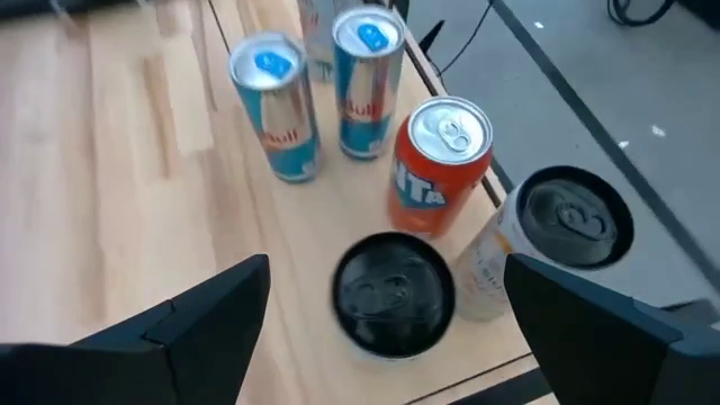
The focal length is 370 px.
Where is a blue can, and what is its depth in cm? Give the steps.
Position in the image: (268, 61)
Edge pixels: (247, 112), (312, 102)
Span in pixels = √((312 − 247)² + (112 − 102)²) = 66 px
Actual span ≈ 4.7 cm
Depth = focal length × actual span ÷ span in pixels = 370 × 4.7 ÷ 66 = 26.3 cm
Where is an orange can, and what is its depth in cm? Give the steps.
Position in the image: (443, 142)
Edge pixels: (394, 155), (482, 177)
Span in pixels = √((482 − 394)² + (177 − 155)²) = 91 px
Actual span ≈ 5.9 cm
Depth = focal length × actual span ÷ span in pixels = 370 × 5.9 ÷ 91 = 24.0 cm
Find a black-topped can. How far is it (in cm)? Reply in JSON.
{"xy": [560, 221], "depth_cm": 17.3}
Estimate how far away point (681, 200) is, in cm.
132.9
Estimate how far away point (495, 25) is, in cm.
173.1
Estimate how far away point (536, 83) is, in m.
1.571
